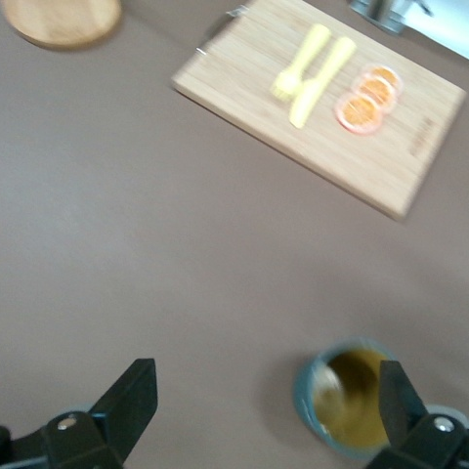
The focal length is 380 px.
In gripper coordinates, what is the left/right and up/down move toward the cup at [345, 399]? Go 6.2cm right and 11.1cm down.
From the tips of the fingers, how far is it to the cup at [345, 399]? 23.1cm from the fingertips.
